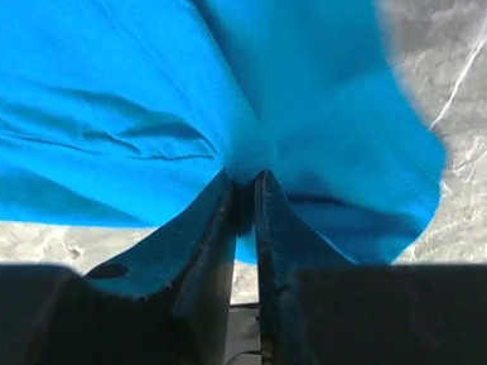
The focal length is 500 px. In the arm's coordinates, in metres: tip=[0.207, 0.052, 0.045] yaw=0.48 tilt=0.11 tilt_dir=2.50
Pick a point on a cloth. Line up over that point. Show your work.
Cloth: at (109, 11)
Spot straight below the gripper: (251, 126)
Offset right in the picture ~ -0.043 m
Offset up in the picture ~ 0.037 m
Picture right, in the arm's axes = (cos(yaw), sin(yaw)) = (cos(0.48), sin(0.48)) = (0.887, 0.462)
Picture up, in the arm's axes = (-sin(yaw), cos(yaw)) = (-0.462, 0.887)
Move = offset right * picture right + offset up * picture up = -0.043 * (0.887, 0.462) + 0.037 * (-0.462, 0.887) = (-0.055, 0.013) m
Goal = tip + move = (0.207, 0.052) + (-0.055, 0.013) = (0.152, 0.065) m
Length of the move = sqrt((-0.055)**2 + 0.013**2) = 0.057 m
Lined up to begin with (within 0.02 m)? 0.057 >= 0.02, so no
